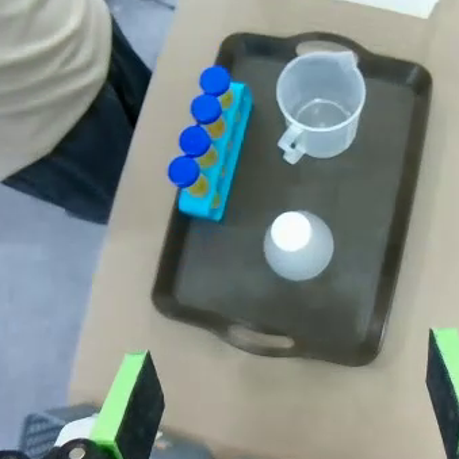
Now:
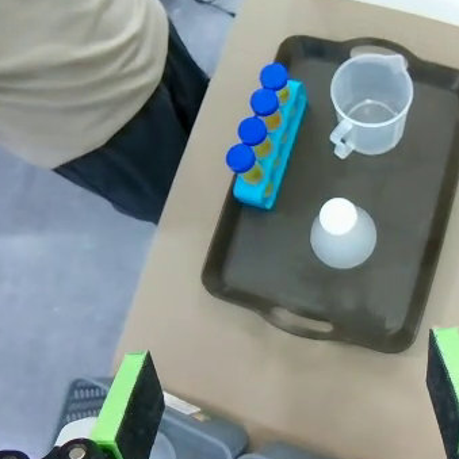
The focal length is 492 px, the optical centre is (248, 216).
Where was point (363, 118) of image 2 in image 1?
[313, 120]
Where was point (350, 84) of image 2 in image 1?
[297, 84]
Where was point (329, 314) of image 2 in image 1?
[289, 329]
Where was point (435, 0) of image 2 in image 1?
out of view
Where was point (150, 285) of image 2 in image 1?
[99, 307]
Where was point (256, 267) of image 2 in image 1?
[208, 283]
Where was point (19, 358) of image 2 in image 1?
out of view
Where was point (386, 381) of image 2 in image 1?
[353, 394]
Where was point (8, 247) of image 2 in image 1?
out of view
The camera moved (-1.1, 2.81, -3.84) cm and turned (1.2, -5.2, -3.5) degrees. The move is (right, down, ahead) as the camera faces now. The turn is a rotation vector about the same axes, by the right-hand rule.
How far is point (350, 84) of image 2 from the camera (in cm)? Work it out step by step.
In image 1: (297, 84)
Lens distortion: too large to triangulate
Depth by eye ≈ 60.1 cm
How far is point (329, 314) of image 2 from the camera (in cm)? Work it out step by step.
In image 1: (289, 329)
Lens distortion: small
Corrected for the turn = (289, 329) rotated by (-1.2, 5.2, 3.5) degrees = (327, 345)
Parallax in y = 345 - 314 = 31 px
Pixels from centre = 345 - 216 = 129 px
Depth = (focal length · move down - pixels from centre · move ahead) / parallax = (492 · 2.81 - 129 · (-3.84)) / 31 = (1382.52 - (-495.36)) / 31 = 1877.88 / 31 = 60.6 cm
